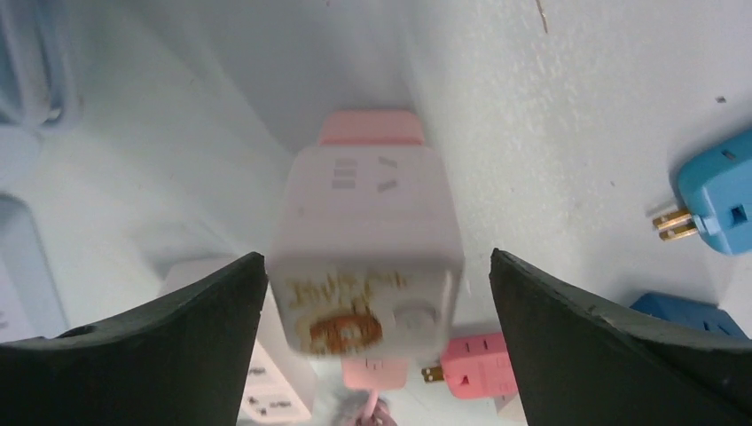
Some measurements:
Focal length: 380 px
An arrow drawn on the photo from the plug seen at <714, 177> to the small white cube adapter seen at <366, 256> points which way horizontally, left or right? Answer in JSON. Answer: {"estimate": "left"}
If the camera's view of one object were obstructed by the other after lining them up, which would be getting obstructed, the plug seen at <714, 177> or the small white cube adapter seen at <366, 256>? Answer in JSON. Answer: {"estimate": "the plug"}
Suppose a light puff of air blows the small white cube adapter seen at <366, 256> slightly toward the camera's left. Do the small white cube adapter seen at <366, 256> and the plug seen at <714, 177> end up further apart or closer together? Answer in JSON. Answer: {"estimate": "further apart"}
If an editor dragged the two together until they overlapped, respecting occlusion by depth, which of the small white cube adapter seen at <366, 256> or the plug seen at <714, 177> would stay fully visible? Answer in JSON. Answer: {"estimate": "the small white cube adapter"}
